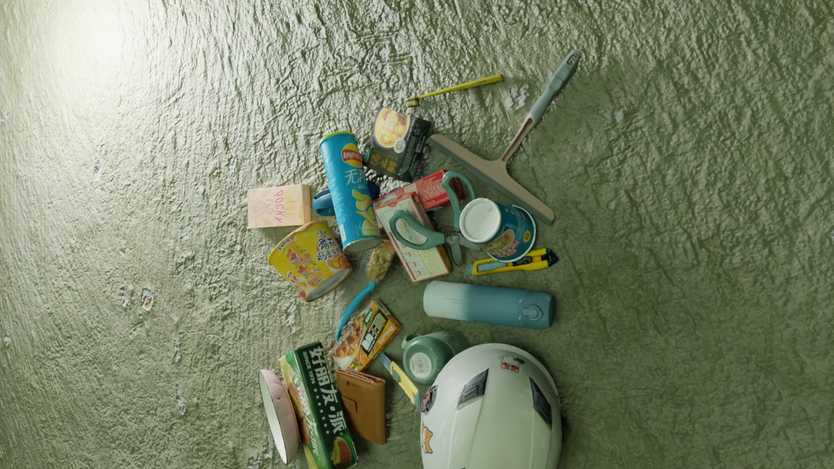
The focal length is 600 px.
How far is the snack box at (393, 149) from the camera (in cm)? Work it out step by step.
Endpoints: (408, 114), (385, 174)
Real size ≈ 11.7 cm
Size in pixels = sqrt((408 - 385)^2 + (174 - 114)^2) = 64 px
Distance = focal length * real size / size in pixels = 600 * 11.7 / 64 = 109.7 cm
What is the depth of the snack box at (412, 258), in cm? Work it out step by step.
Endpoints: (393, 199), (434, 277)
Real size ≈ 15.4 cm
Size in pixels = sqrt((434 - 393)^2 + (277 - 199)^2) = 88 px
Distance = focal length * real size / size in pixels = 600 * 15.4 / 88 = 105.0 cm
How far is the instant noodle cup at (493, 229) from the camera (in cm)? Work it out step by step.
Endpoints: (460, 229), (536, 229)
Real size ≈ 12.2 cm
Size in pixels = 536 - 460 = 76 px
Distance = focal length * real size / size in pixels = 600 * 12.2 / 76 = 96.3 cm
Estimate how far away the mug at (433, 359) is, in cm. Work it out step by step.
Endpoints: (401, 346), (469, 346)
Real size ≈ 11.7 cm
Size in pixels = 469 - 401 = 68 px
Distance = focal length * real size / size in pixels = 600 * 11.7 / 68 = 103.2 cm
